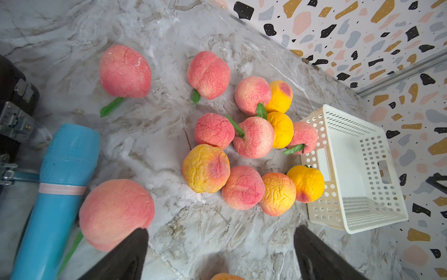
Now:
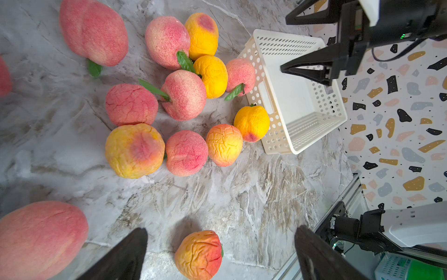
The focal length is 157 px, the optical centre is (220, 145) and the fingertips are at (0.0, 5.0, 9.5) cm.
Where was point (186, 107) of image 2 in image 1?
[256, 147]
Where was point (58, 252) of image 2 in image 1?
[131, 229]
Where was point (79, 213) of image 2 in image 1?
[153, 203]
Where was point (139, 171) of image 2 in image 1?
[207, 186]
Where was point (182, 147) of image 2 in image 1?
[246, 180]
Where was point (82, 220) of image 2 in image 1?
[153, 210]
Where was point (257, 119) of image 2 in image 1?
[314, 181]
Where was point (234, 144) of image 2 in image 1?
[289, 196]
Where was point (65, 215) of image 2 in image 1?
[146, 199]
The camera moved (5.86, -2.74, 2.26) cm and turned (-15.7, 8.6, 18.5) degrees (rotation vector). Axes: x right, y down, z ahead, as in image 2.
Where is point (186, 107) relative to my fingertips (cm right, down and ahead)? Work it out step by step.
Match in image 1: (256, 147)
Lens distortion: small
Without the rotation = (256, 147) rotated by (15.7, -8.6, -18.5) degrees = (225, 96)
Shift in x = 225 - 186 = 39 px
Pixels from centre = 225 - 220 = 5 px
Depth = (focal length * move right - pixels from centre * move ahead) / shift = (157 * 5.86 - 5 * 2.26) / 39 = (920.02 - 11.3) / 39 = 908.72 / 39 = 23.3 cm
Right of the camera ≈ -5.2 cm
Down from the camera ≈ -5.2 cm
From the fingertips = (right, down, depth) - fingertips = (-5.2, -5.2, 23.3) - (0.0, 5.0, 9.5) = (-5.2, -10.2, 13.8) cm
Would the fingertips close on that exact spot? no
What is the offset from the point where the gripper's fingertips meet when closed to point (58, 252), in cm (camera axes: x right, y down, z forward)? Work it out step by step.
Match in image 1: (131, 229)
Lens distortion: small
Without the rotation = (131, 229) rotated by (15.7, -8.6, -18.5) degrees = (136, 210)
Shift in x = 136 - 58 = 78 px
Pixels from centre = 136 - 220 = -84 px
Depth = (focal length * move right - pixels from centre * move ahead) / shift = (157 * 5.86 - (-84) * 2.26) / 78 = (920.02 - (-189.84)) / 78 = 1109.86 / 78 = 14.2 cm
Right of the camera ≈ -14.8 cm
Down from the camera ≈ 9.1 cm
From the fingertips = (right, down, depth) - fingertips = (-14.8, 9.1, 14.2) - (0.0, 5.0, 9.5) = (-14.8, 4.1, 4.7) cm
Would the fingertips close on that exact spot? no
